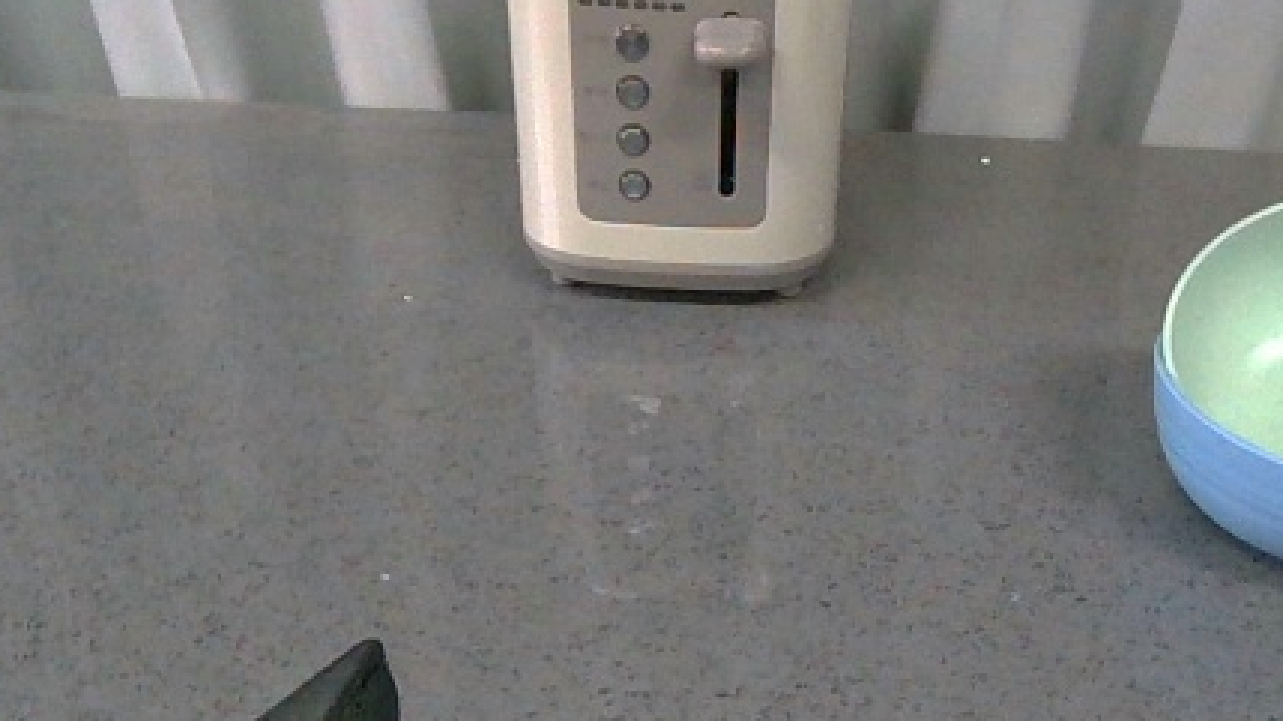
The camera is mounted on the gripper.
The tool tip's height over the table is 0.175 m.
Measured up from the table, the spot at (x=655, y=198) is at 0.060 m.
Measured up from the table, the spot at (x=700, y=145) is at 0.085 m.
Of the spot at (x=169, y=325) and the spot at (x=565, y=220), the spot at (x=169, y=325) is lower.
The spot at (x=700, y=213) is 0.054 m above the table.
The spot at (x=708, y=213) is 0.054 m above the table.
